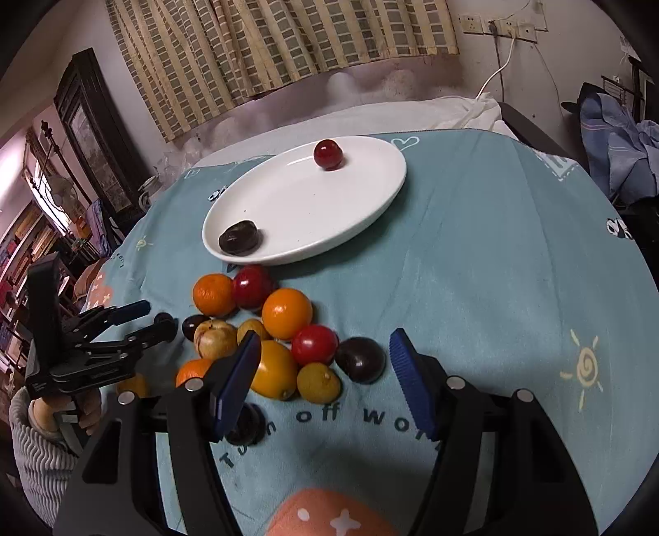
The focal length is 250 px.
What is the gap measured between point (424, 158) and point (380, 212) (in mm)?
127

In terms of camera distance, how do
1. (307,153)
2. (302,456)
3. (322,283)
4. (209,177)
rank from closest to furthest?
(302,456) → (322,283) → (307,153) → (209,177)

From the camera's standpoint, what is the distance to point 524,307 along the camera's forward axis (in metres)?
0.121

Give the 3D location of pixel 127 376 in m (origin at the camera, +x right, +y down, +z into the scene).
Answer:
(-0.158, 0.086, 0.142)

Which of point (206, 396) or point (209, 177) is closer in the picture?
point (206, 396)

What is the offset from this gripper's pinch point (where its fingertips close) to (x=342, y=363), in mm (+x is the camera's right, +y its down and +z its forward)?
(8, 21, 17)

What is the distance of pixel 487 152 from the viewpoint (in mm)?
231

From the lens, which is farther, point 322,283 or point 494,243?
point 322,283

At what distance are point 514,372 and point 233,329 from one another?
204 millimetres

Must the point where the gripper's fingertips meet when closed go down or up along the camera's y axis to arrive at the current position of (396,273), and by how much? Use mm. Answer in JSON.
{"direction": "up", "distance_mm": 33}

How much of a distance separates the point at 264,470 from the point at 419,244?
0.205 meters

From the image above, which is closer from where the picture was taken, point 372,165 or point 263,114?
point 372,165

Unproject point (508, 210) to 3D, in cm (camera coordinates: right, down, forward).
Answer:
(15.6, -5.1, 17.2)

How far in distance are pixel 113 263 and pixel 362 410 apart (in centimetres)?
58.2

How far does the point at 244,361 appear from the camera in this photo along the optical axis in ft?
0.304

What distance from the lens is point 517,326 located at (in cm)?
11.8

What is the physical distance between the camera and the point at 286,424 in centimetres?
14.3

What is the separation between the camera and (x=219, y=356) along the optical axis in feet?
0.573

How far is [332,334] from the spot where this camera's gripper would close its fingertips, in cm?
3.7

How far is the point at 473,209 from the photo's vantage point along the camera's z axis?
0.192 meters

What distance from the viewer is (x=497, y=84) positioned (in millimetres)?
606

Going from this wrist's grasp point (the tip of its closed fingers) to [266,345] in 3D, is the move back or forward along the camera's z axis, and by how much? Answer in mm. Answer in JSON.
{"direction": "forward", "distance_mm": 28}

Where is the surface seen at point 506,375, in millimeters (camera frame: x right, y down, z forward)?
(101, 59, 106)

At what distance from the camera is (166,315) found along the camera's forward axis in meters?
0.234

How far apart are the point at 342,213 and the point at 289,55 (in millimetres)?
837

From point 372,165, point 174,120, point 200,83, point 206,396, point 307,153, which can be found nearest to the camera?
point 206,396

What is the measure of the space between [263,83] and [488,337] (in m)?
1.038
